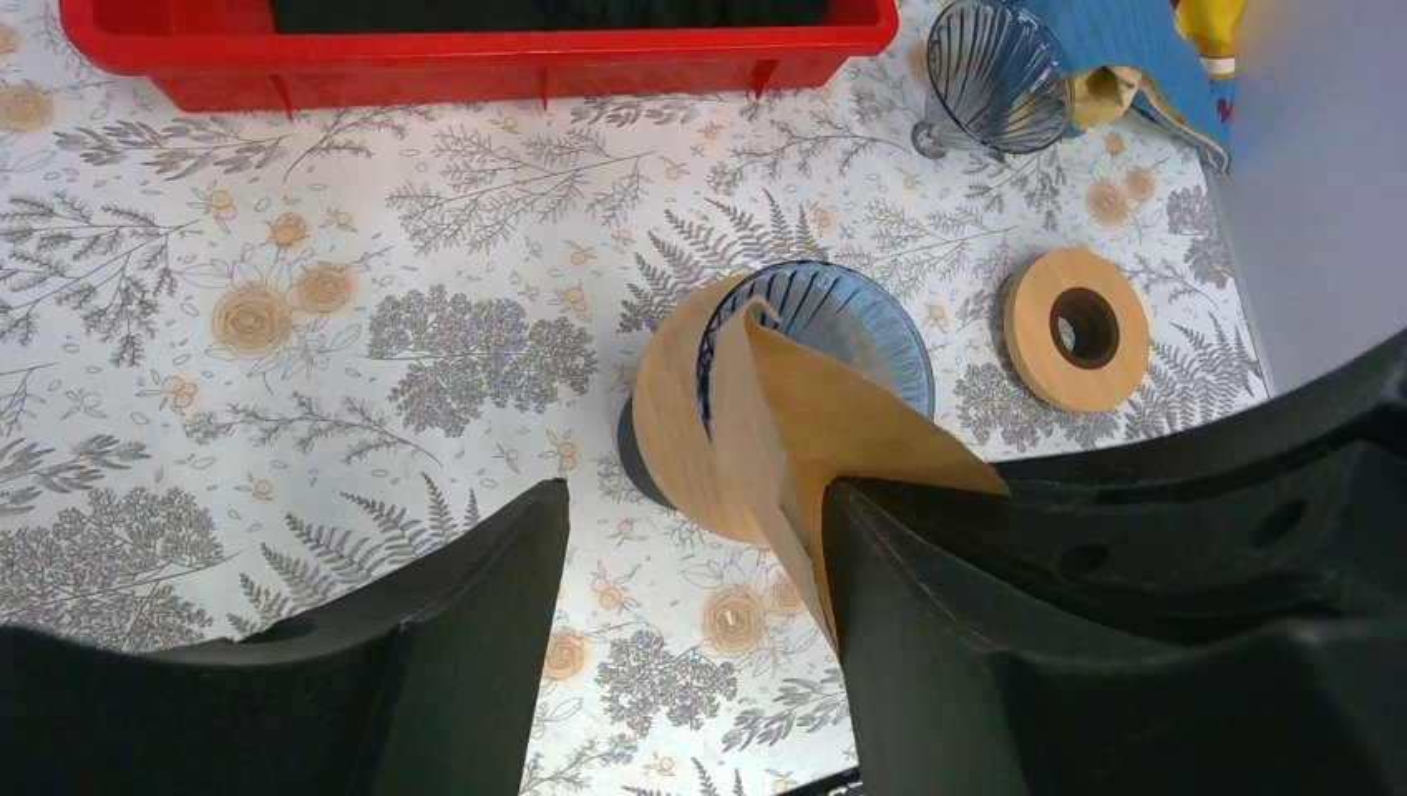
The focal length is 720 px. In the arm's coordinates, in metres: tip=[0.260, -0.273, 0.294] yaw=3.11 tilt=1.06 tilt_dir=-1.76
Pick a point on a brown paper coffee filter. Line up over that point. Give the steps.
Brown paper coffee filter: pixel (813, 427)
Where the gripper would land: (571, 513)
Gap right in the picture ≈ 0.019 m
Gap up in the picture ≈ 0.013 m
Picture right, in the arm's axes = (cos(yaw), sin(yaw)) = (cos(3.11), sin(3.11)) = (-1.000, 0.032)
Picture up, in the arm's axes = (-sin(yaw), cos(yaw)) = (-0.032, -1.000)
Move = gap right * picture right + gap up * picture up = 0.019 * (-1.000, 0.032) + 0.013 * (-0.032, -1.000) = (-0.019, -0.012) m
Target = tip + move = (0.260, -0.273) + (-0.019, -0.012) = (0.241, -0.285) m
Length of the move = sqrt((-0.019)^2 + (-0.012)^2) = 0.022 m
Lined up to begin with (within 0.02 m)? 0.022 >= 0.02, so no
